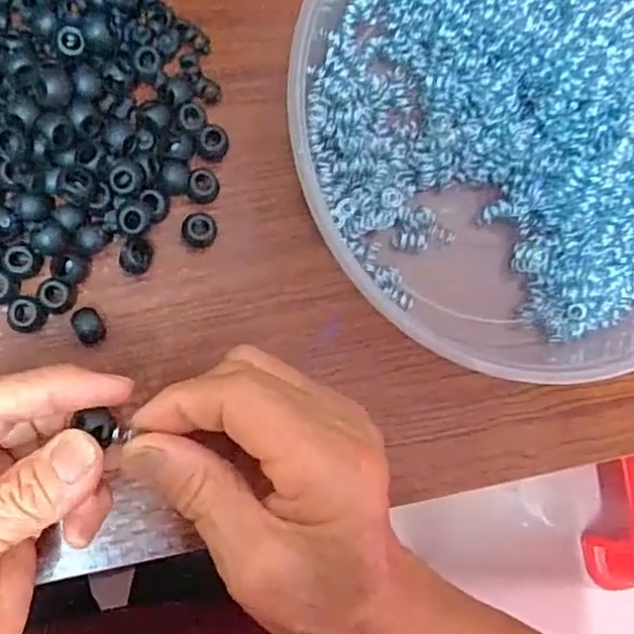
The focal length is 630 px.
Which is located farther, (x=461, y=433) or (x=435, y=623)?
(x=461, y=433)

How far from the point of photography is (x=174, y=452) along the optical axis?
0.20 meters

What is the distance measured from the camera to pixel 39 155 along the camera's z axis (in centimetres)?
26.1

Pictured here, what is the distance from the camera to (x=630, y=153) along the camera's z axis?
30.3 centimetres

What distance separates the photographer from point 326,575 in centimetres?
18.3

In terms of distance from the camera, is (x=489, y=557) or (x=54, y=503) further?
(x=489, y=557)

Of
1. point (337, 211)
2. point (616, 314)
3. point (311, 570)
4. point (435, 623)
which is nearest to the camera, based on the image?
point (311, 570)

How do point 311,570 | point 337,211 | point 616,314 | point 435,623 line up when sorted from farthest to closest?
point 616,314 → point 337,211 → point 435,623 → point 311,570

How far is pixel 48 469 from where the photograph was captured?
0.19 m

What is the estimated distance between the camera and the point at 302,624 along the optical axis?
0.19 meters

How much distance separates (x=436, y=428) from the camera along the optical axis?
1.006ft

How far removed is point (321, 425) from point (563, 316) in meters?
0.18

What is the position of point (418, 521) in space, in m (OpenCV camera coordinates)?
(0.142, 0.297, 0.920)

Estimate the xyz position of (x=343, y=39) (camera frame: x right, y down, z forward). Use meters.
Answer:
(0.010, -0.129, 0.313)

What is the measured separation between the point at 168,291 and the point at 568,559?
2.803ft

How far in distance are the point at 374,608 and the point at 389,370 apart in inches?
5.27

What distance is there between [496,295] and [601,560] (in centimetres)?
76.9

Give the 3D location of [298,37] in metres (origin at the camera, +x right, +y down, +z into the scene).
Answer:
(-0.010, -0.114, 0.272)

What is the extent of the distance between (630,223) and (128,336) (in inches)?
9.15

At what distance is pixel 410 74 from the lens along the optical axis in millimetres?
319

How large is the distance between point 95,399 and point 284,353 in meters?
0.11

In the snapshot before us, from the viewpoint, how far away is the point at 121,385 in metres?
0.20

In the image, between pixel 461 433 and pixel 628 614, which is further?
pixel 628 614
